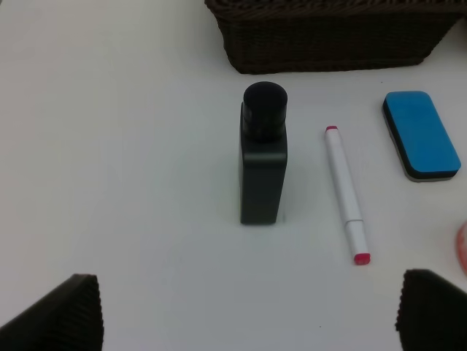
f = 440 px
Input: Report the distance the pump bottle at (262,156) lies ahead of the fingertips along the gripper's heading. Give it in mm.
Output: 209 mm.
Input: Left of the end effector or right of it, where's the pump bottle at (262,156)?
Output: Right.
